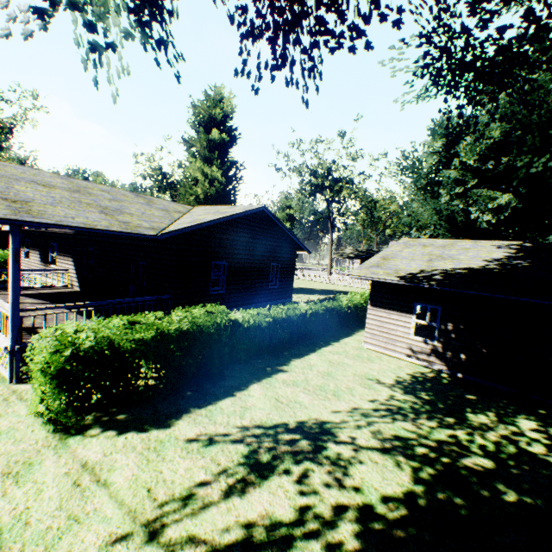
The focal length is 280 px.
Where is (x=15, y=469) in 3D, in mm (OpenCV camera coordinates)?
(-4653, 3453, 4922)

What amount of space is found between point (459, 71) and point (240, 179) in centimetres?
2211

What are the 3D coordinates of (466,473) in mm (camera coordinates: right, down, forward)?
(4021, 4167, 5836)

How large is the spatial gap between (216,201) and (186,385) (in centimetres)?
2304

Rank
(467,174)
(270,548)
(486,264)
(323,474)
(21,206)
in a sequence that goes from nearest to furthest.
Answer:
(270,548) < (323,474) < (21,206) < (486,264) < (467,174)

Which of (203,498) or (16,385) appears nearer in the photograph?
(203,498)

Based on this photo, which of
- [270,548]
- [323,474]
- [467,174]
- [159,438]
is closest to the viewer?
[270,548]

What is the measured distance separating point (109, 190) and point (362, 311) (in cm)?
1644

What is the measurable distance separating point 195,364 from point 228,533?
14.8ft

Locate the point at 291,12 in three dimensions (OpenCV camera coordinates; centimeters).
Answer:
(32, -567, 594)

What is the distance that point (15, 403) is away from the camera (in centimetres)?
680

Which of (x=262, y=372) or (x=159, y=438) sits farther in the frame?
(x=262, y=372)

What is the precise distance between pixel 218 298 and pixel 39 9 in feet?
36.4

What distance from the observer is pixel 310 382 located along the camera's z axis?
9.37 metres

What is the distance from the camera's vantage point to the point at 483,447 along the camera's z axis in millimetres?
6750

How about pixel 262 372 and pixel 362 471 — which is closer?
pixel 362 471

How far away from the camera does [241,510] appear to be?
4.54m

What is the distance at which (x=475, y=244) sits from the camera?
14.1 metres

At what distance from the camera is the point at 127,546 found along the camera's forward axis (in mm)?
3854

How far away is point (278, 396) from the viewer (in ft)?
27.1

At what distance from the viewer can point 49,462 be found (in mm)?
5137

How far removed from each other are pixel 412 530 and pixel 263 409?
4007 millimetres

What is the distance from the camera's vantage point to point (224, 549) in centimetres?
392
